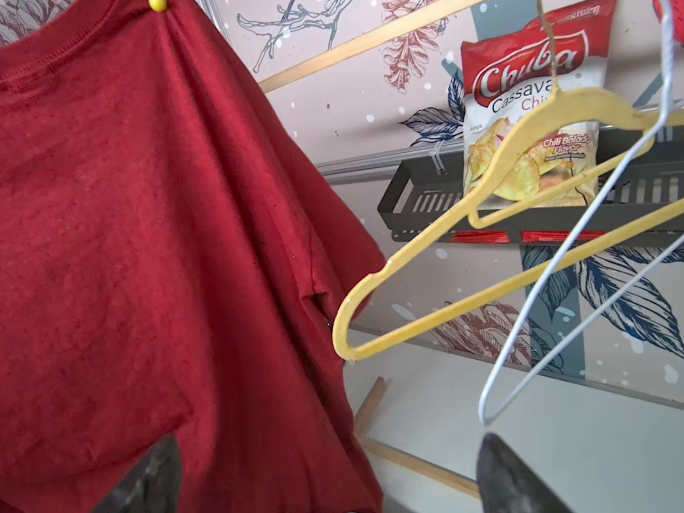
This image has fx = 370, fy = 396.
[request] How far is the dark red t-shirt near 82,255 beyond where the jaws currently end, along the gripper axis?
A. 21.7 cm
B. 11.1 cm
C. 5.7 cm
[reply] A
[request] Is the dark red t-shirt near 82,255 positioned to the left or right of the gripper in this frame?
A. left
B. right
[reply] A
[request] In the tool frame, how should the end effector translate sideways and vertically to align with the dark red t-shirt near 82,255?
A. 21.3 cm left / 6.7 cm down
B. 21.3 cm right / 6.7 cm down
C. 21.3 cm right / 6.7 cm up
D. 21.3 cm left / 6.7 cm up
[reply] A
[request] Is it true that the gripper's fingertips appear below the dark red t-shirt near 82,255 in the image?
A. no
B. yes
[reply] B
